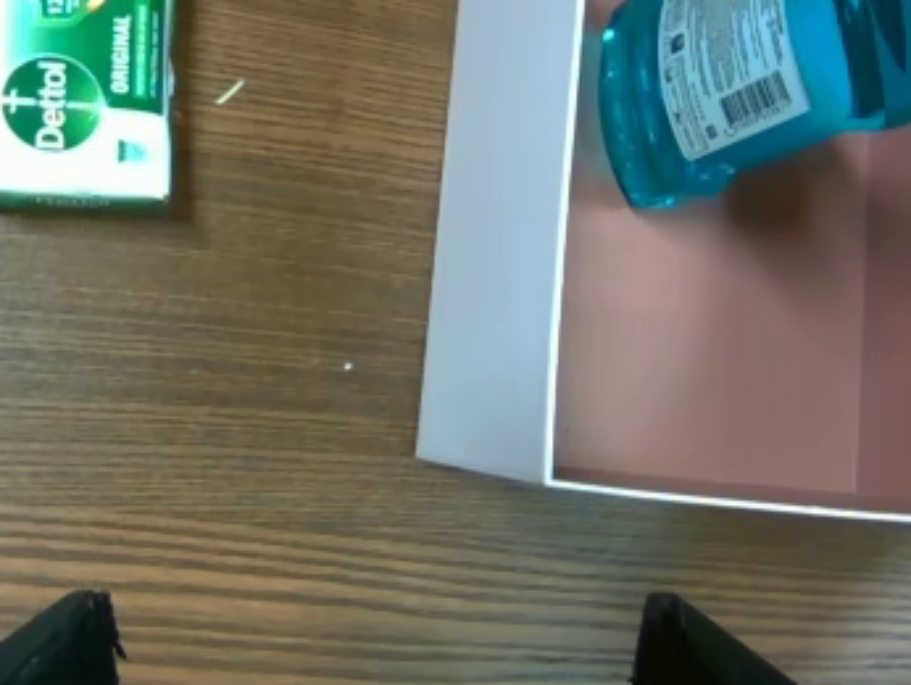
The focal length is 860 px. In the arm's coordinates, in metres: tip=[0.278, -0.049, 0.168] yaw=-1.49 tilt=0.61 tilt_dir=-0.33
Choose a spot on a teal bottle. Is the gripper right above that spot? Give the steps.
Teal bottle: at (820, 35)
Going straight down, the gripper lands at: (216, 492)
Error right in the image ≈ 0.143 m
Error up in the image ≈ 0.125 m
Image right, in the arm's axes = (cos(yaw), sin(yaw)) = (cos(-1.49), sin(-1.49)) = (0.081, -0.997)
Image up, in the arm's axes = (-sin(yaw), cos(yaw)) = (0.997, 0.081)
Move = error right × image right + error up × image up = 0.143 × (0.081, -0.997) + 0.125 × (0.997, 0.081) = (0.136, -0.132) m
Target = tip + move = (0.278, -0.049) + (0.136, -0.132) = (0.414, -0.181) m
Length of the move = √(0.136² + (-0.132)²) = 0.190 m
Lined up (within 0.02 m)? 0.190 ≥ 0.02, so no
